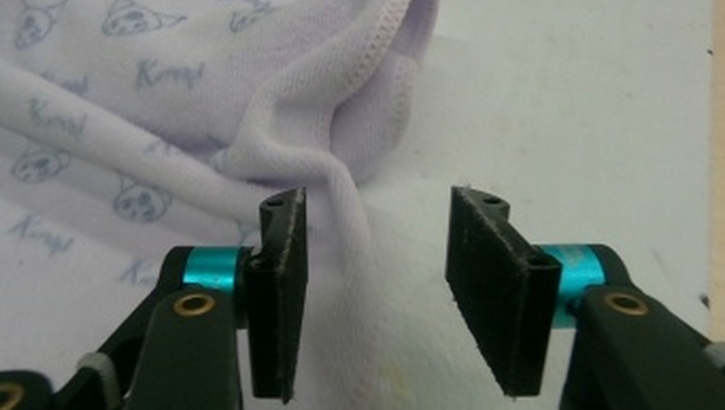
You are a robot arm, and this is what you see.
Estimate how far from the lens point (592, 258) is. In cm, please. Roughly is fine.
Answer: 8 cm
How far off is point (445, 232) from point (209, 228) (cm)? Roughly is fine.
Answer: 8 cm
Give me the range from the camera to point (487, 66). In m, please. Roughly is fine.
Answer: 0.21 m
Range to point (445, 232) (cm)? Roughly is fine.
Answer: 15 cm
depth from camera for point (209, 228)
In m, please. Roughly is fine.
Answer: 0.14 m
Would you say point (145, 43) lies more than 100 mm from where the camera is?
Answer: yep
